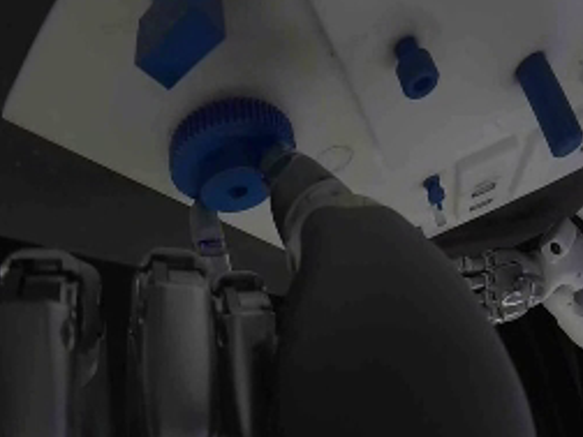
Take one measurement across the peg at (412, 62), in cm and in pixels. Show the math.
Actual size ~ 1.8 cm
Edge pixels: (404, 36), (424, 95)
Size in pixels = sqrt((424 - 404)**2 + (95 - 36)**2) = 62 px
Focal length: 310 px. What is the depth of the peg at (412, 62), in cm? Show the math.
Depth = focal length * actual size / size in pixels = 310 * 1.8 / 62 = 9.0 cm
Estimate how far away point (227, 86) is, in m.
0.12
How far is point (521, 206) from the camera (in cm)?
35.4
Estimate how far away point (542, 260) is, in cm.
34.9
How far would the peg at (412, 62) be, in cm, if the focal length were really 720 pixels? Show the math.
Depth = focal length * actual size / size in pixels = 720 * 1.8 / 62 = 20.9 cm
